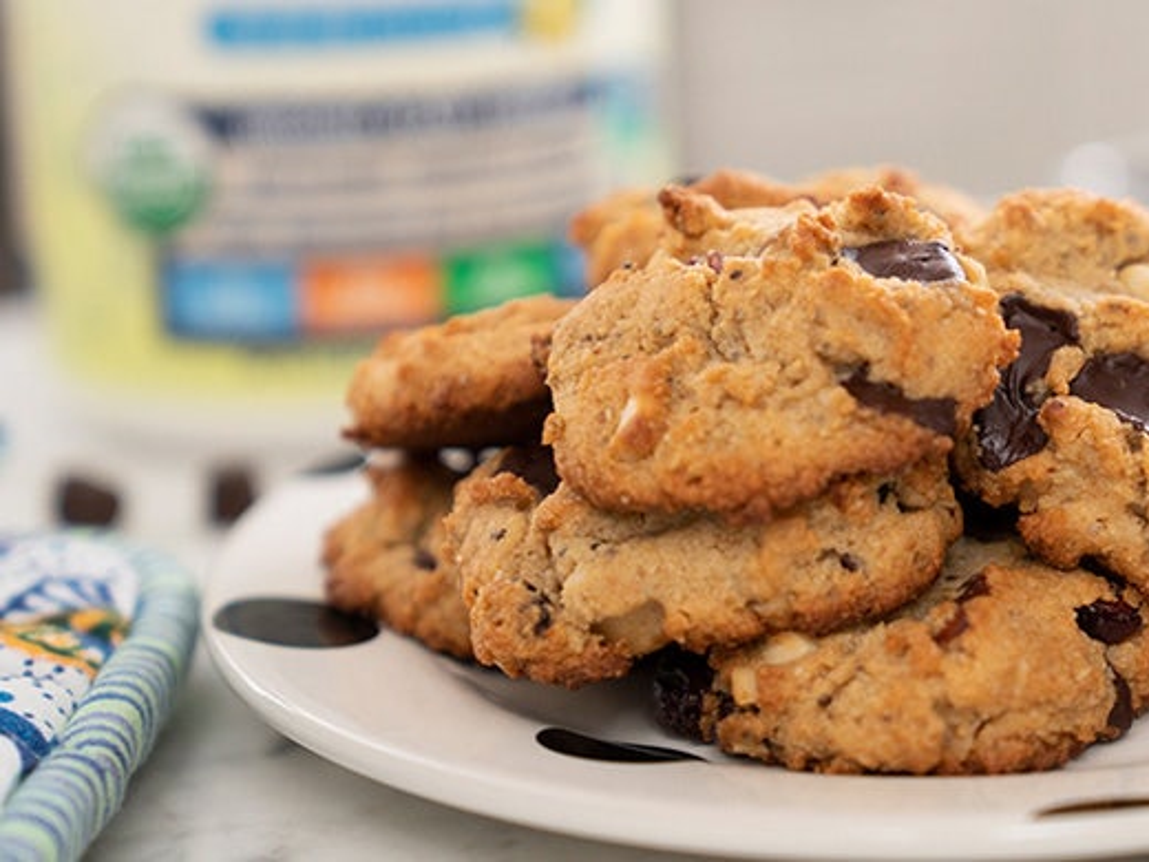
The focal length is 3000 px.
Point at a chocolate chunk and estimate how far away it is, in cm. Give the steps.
Pixel: (1021, 383)
Endpoints: (997, 469), (1044, 308)
Span in pixels = sqrt((1044 - 997)^2 + (469 - 308)^2) = 168 px
True span ≈ 2.2 cm
Distance from the camera = focal length * true span / span in pixels = 3000 * 2.2 / 168 = 39.3 cm
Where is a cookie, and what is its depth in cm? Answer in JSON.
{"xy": [946, 677], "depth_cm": 37.6}
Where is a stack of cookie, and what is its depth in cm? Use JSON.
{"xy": [926, 480], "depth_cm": 38.8}
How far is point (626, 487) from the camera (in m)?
0.38
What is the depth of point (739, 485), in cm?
37.3
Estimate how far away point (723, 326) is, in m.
0.39
